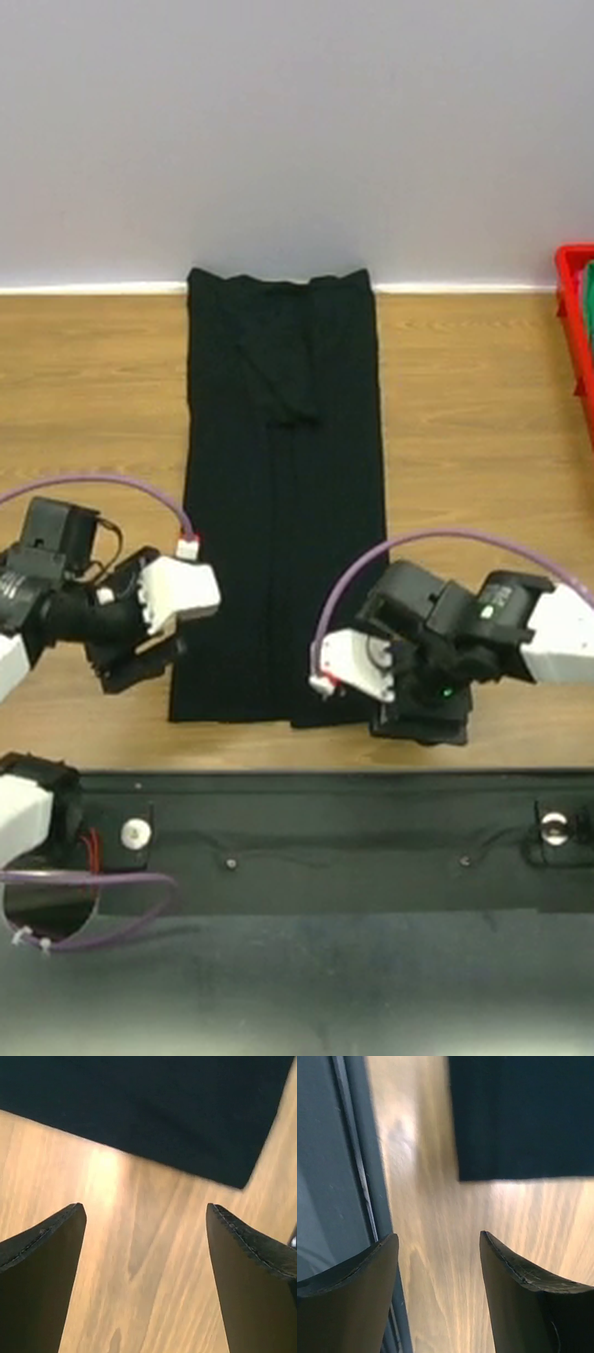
jaw tips to the black t-shirt located at (138, 1070) forward along the approach axis ... 11 centimeters
